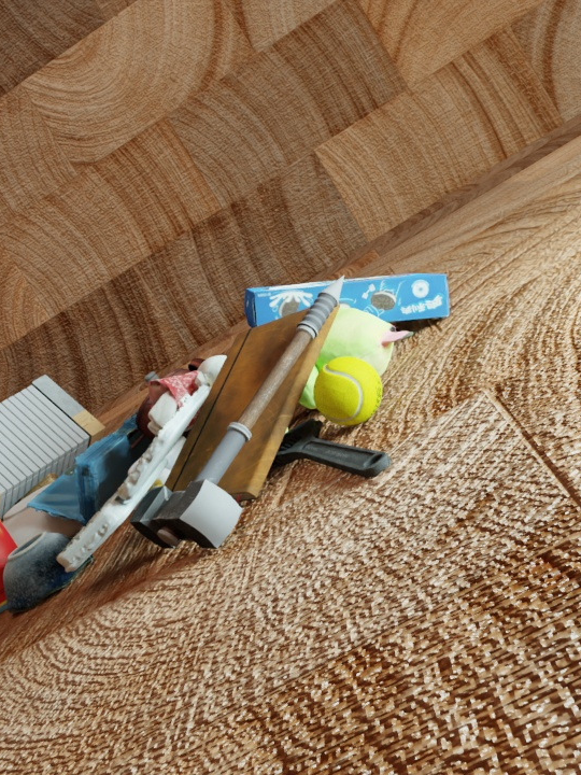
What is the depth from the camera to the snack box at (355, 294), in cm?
127.1
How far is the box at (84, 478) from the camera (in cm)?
133.9
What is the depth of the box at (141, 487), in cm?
100.4
